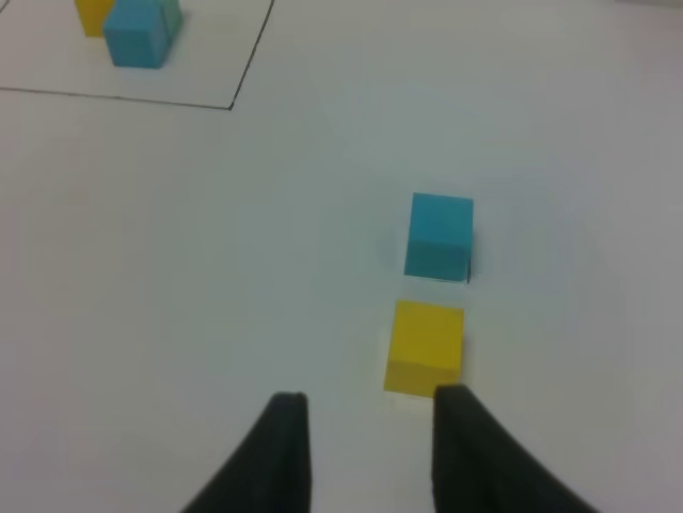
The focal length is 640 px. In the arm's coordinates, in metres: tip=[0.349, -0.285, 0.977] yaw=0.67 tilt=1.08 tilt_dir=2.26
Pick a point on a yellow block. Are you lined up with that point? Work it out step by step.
Yellow block: pixel (425, 353)
Where the gripper would land, going straight down: below the picture
Offset right in the picture: about 0.038 m
Offset up in the picture: about 0.135 m
Picture right, in the arm's axes = (cos(yaw), sin(yaw)) = (cos(0.67), sin(0.67)) = (0.784, 0.621)
Picture up, in the arm's axes = (-sin(yaw), cos(yaw)) = (-0.621, 0.784)
Move = offset right * picture right + offset up * picture up = 0.038 * (0.784, 0.621) + 0.135 * (-0.621, 0.784) = (-0.054, 0.129) m
Target = tip + move = (0.349, -0.285) + (-0.054, 0.129) = (0.295, -0.156) m
Distance to move = sqrt((-0.054)^2 + 0.129^2) = 0.140 m
Lined up (within 0.02 m)? 0.140 >= 0.02, so no
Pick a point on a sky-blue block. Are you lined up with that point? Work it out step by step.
Sky-blue block: pixel (442, 219)
Where the gripper would land, going straight down: below the picture
Offset right in the picture: about 0.058 m
Offset up in the picture: about 0.233 m
Picture right, in the arm's axes = (cos(yaw), sin(yaw)) = (cos(0.67), sin(0.67)) = (0.784, 0.621)
Picture up, in the arm's axes = (-sin(yaw), cos(yaw)) = (-0.621, 0.784)
Move = offset right * picture right + offset up * picture up = 0.058 * (0.784, 0.621) + 0.233 * (-0.621, 0.784) = (-0.099, 0.219) m
Target = tip + move = (0.349, -0.285) + (-0.099, 0.219) = (0.250, -0.066) m
Distance to move = sqrt((-0.099)^2 + 0.219^2) = 0.240 m
Lined up (within 0.02 m)? 0.240 >= 0.02, so no
